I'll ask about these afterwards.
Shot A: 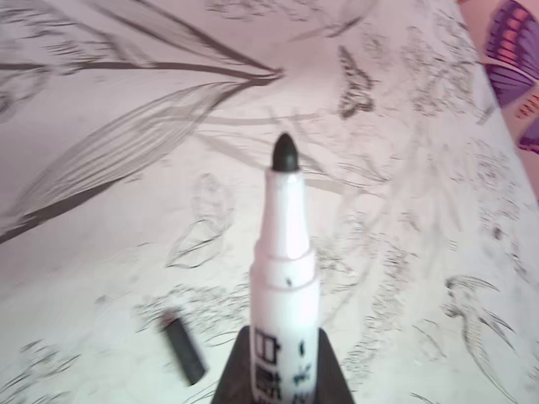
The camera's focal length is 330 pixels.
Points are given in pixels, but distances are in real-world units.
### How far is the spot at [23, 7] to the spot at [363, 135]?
0.300 metres

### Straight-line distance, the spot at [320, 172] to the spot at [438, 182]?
0.189 metres

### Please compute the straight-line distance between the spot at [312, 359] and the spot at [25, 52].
0.237 metres

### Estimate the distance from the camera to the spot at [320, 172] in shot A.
0.310 metres

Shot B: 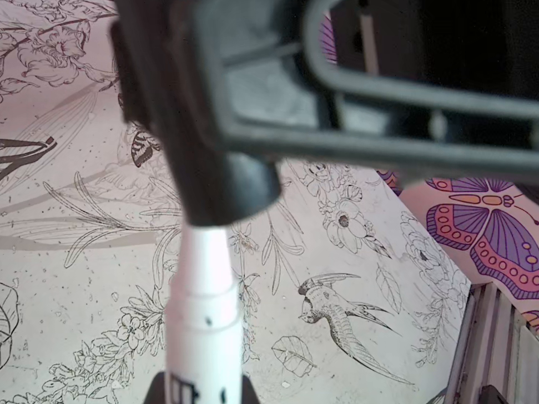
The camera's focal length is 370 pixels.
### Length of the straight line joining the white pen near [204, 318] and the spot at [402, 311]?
0.485 metres

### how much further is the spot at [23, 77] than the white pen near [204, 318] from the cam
0.256 metres

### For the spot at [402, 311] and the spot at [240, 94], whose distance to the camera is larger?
the spot at [402, 311]

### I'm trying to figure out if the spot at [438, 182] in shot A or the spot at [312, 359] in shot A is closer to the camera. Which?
the spot at [312, 359] in shot A

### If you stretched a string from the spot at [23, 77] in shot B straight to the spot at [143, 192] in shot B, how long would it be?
0.154 metres

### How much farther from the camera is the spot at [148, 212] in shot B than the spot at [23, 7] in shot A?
0.127 metres

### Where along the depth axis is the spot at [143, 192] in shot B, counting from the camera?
0.340 metres

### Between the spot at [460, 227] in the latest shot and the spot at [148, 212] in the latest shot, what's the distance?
0.541 metres

